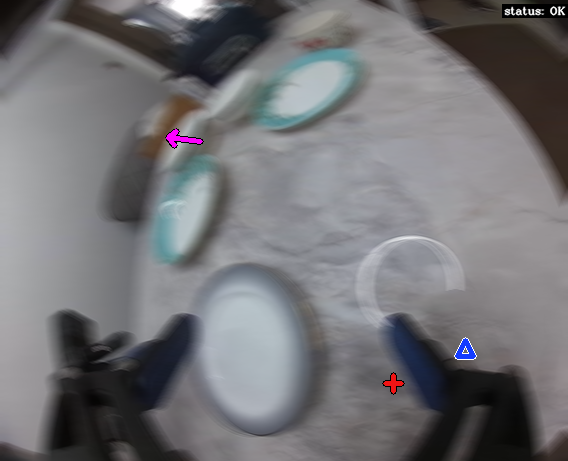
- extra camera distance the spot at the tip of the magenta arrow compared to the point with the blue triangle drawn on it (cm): 44.8
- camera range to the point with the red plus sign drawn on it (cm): 13.7
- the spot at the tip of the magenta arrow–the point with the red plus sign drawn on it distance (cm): 70.7
